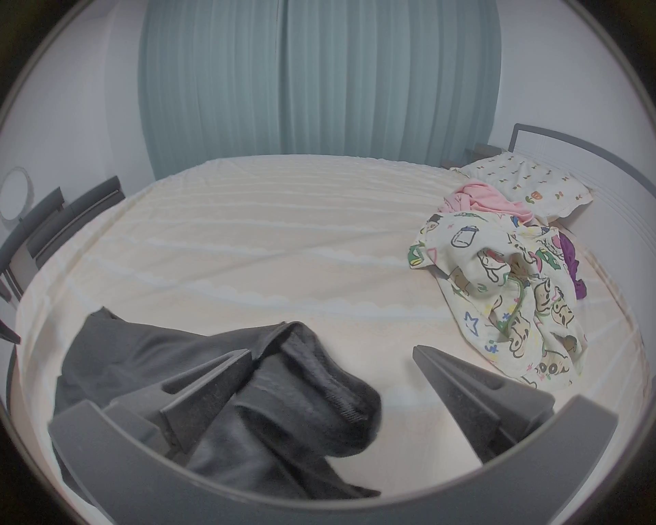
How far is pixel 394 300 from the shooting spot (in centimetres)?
17.0

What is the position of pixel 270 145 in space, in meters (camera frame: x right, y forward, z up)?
(-0.456, 1.207, 0.930)

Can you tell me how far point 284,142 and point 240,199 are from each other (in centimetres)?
114.8

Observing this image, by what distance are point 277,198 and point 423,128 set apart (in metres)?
1.314

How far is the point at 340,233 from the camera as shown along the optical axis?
26.2cm

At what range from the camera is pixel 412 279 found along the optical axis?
19.3cm

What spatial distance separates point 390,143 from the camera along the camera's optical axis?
43.46 inches

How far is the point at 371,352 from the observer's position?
130 millimetres

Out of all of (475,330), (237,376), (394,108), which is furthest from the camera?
(394,108)

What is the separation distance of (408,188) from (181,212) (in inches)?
23.66

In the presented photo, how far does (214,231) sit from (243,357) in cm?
25.6

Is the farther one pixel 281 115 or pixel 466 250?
pixel 281 115

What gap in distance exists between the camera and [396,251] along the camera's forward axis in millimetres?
234

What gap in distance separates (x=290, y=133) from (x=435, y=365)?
1.532 metres

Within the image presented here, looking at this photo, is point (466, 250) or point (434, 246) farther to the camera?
point (434, 246)

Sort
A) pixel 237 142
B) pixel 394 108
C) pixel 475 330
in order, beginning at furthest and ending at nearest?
pixel 237 142 → pixel 394 108 → pixel 475 330

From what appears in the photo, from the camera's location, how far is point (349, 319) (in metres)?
0.153

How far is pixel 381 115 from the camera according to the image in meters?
0.987

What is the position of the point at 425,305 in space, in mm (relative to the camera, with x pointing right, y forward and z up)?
(100, 165, -44)

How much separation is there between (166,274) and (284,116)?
142.1cm

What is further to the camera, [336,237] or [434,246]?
[336,237]

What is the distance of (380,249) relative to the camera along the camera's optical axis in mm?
234

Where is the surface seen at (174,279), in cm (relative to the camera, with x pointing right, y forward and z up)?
(-19.1, 17.8, -2.0)
